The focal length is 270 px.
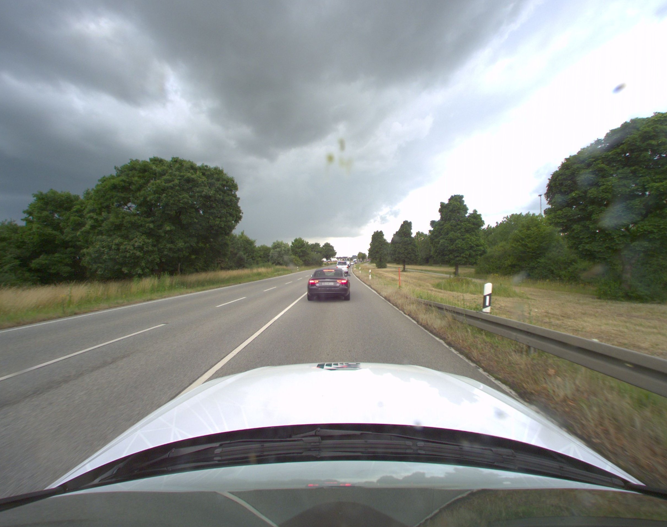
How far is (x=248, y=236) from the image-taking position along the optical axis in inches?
2123

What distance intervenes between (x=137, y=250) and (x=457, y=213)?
105 feet

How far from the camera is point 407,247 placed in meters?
52.0

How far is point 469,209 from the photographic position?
106 ft

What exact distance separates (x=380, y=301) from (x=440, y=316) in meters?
4.21

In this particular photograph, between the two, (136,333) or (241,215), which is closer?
(136,333)

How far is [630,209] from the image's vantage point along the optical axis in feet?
44.1

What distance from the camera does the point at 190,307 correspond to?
10130 mm

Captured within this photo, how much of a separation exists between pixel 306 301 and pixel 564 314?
464 inches

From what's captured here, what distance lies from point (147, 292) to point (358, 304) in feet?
43.7

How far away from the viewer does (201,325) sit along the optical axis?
686cm

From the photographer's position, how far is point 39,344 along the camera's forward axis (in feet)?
17.5

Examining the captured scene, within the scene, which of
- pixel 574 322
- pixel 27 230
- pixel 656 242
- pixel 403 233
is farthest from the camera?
pixel 403 233

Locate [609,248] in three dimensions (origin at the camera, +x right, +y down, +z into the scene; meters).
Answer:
(15.06, -0.82, 14.43)

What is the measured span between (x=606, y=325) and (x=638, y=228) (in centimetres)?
698

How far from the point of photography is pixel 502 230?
46.0 m

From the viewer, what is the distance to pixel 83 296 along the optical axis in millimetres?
12193

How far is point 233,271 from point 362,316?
32239mm

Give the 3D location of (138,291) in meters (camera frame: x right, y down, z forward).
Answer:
(-11.79, 1.67, 16.11)

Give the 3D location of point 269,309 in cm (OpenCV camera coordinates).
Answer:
(-222, 159, 922)

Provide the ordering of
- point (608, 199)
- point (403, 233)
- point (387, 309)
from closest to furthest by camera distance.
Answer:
point (387, 309), point (608, 199), point (403, 233)

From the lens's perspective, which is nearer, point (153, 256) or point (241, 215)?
point (153, 256)
